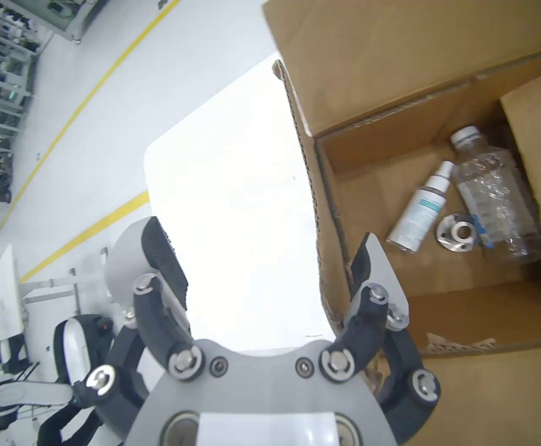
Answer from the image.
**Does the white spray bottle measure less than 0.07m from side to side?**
yep

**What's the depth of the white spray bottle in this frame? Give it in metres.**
0.274m

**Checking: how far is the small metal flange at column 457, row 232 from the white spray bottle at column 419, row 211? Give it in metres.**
0.070m

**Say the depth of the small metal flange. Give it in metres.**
0.277m

